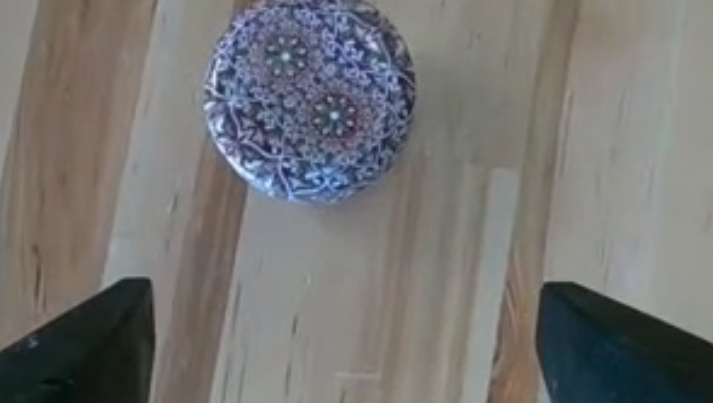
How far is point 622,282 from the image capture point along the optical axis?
0.259 metres

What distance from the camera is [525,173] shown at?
10.35 inches

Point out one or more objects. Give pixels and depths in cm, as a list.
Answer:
- squat pink patterned holder (309, 95): 22.7 cm

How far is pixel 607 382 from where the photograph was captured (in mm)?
92

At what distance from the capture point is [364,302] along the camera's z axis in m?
0.259

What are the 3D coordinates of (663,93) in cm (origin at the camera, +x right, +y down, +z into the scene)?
(9.9, -3.5, 26.5)

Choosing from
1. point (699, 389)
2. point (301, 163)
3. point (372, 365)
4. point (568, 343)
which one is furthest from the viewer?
point (372, 365)

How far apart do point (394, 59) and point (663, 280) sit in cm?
11.2

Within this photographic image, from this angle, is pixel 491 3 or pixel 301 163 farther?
pixel 491 3

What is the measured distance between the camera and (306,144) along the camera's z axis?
0.225 metres

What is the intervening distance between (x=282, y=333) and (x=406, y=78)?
93 millimetres

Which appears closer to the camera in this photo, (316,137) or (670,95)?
(316,137)

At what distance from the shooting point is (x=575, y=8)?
0.269m

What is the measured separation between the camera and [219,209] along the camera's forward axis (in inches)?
10.37

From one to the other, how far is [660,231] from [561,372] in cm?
17.3

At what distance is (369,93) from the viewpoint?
0.226 metres

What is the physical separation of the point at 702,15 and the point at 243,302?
0.582 feet

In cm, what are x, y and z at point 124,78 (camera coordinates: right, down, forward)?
(-8.2, -4.3, 27.0)
